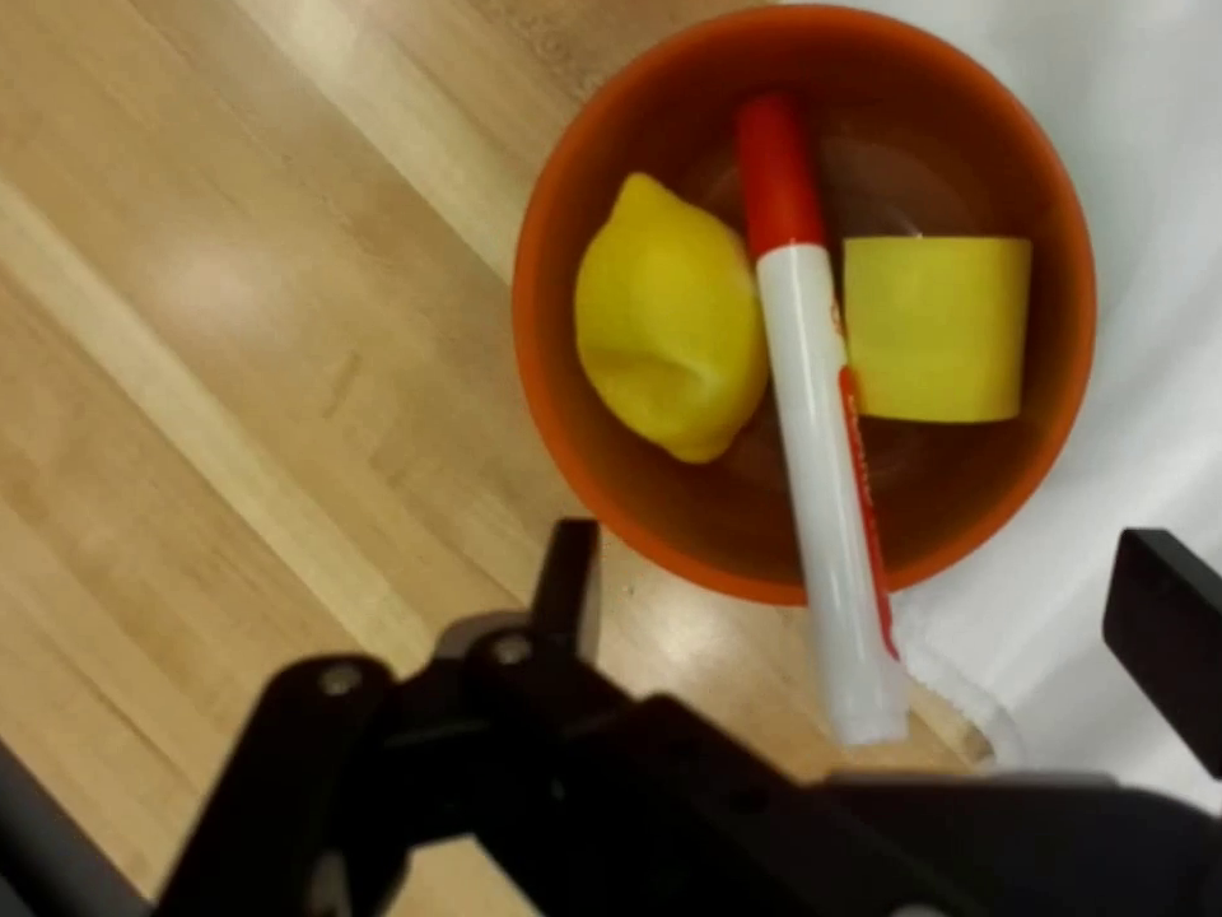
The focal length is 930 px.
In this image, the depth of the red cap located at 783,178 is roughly 0.199 meters.
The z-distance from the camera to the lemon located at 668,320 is 0.198 meters.
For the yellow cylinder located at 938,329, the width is 0.036 meters.
